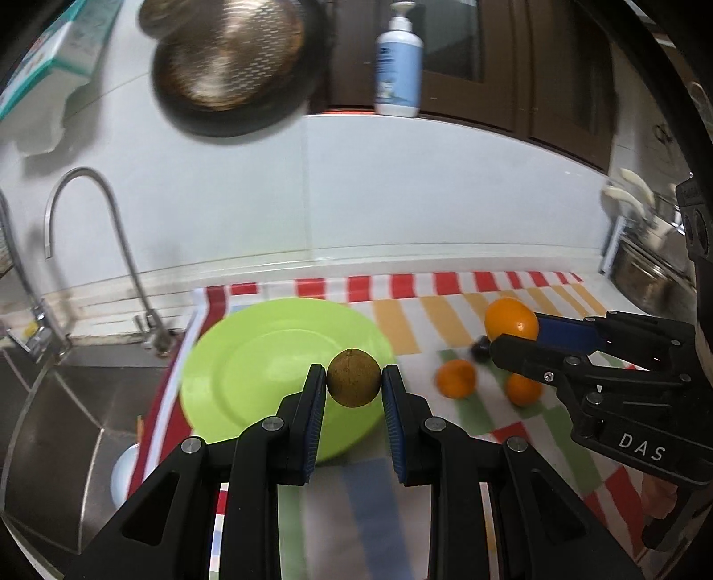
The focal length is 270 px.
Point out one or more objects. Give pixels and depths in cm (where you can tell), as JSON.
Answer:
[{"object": "brown fruit", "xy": [354, 377], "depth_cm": 11.9}, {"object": "striped cloth", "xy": [414, 331], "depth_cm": 33.1}, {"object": "sink", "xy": [67, 401]}, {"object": "plate", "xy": [249, 357], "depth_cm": 28.2}]

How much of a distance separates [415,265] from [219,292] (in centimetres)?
29.4

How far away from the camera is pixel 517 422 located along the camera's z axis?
0.705 ft

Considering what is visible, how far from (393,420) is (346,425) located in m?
0.136

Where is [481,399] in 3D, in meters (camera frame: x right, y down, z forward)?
(0.130, 0.097, 0.242)

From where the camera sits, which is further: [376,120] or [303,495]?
[376,120]

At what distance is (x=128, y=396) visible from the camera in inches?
9.67

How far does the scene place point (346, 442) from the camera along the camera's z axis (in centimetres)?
19.4

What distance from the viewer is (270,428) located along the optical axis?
77mm

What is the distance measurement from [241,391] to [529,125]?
62.7 cm

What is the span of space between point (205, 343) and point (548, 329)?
32.2 centimetres

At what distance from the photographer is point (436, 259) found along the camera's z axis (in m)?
0.405

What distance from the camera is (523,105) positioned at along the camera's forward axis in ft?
1.099

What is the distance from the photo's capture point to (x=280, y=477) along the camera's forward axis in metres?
0.067

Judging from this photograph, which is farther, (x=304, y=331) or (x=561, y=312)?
(x=561, y=312)

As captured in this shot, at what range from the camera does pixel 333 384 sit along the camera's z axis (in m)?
0.122

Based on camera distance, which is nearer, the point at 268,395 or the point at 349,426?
the point at 349,426

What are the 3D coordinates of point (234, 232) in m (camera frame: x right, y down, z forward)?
(-0.163, -0.097, 0.341)
